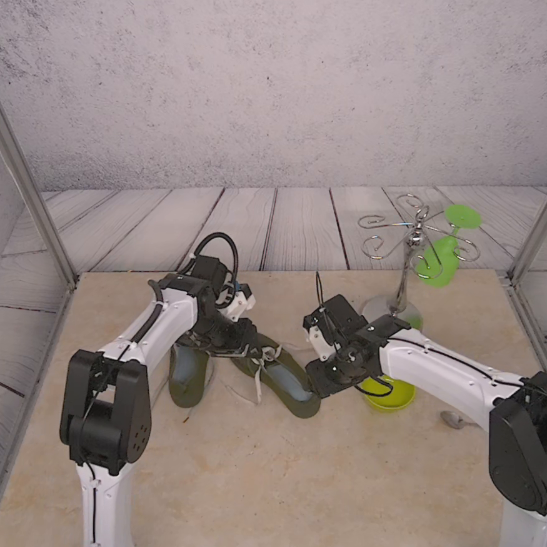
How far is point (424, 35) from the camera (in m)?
0.841
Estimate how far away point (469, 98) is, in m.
0.925
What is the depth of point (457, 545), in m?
0.820
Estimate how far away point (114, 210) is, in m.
1.127
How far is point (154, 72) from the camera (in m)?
0.893
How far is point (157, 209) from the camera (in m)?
1.125
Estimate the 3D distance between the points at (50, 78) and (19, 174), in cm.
22.4
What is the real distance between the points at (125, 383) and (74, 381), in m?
0.066
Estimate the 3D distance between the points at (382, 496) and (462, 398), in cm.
39.6
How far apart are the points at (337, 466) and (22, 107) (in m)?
0.935
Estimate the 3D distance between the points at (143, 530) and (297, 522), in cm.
27.5
